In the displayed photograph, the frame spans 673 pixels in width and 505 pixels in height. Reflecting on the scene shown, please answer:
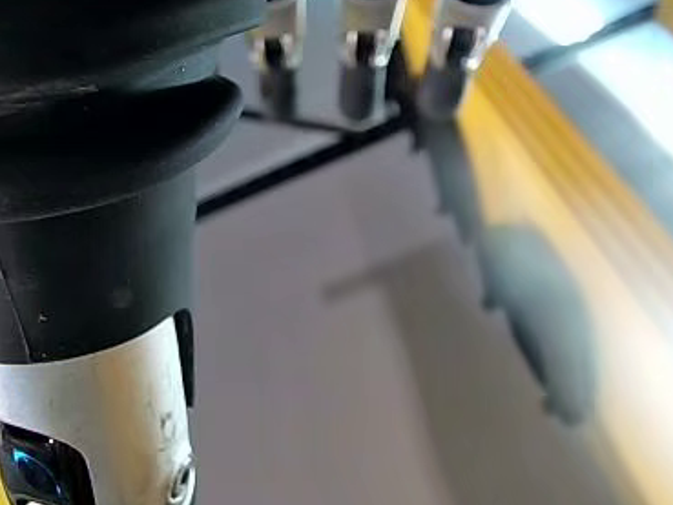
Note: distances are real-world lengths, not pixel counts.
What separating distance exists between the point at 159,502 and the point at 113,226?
0.049 meters

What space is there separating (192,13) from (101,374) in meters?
0.052

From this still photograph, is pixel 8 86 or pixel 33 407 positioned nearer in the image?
pixel 8 86

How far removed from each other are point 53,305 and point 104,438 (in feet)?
0.079

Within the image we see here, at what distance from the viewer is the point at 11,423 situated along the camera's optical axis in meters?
0.078

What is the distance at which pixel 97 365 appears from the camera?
0.078 metres

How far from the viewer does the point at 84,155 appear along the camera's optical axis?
0.059 m

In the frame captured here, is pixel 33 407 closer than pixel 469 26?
Yes

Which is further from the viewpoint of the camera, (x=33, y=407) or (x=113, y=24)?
(x=33, y=407)

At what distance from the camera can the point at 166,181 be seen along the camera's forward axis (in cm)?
7.1

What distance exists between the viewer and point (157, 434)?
0.089 metres

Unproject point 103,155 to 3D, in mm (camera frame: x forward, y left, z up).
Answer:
(61, 27, 11)

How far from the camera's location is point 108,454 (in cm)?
8.3

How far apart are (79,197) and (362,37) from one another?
0.132 m

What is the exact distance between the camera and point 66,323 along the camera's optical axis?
0.073 meters

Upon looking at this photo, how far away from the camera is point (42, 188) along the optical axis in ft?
0.191

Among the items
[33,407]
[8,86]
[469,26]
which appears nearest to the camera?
[8,86]

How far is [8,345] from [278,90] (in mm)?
136

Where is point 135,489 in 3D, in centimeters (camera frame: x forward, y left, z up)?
(8.7, 3.2, -3.7)

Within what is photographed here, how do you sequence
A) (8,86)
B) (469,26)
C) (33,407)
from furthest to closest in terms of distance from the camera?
(469,26) > (33,407) > (8,86)

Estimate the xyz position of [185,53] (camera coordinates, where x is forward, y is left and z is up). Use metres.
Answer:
(0.061, 0.017, 0.023)

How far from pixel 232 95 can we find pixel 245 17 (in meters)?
0.012

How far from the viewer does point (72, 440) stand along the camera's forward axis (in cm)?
8.0
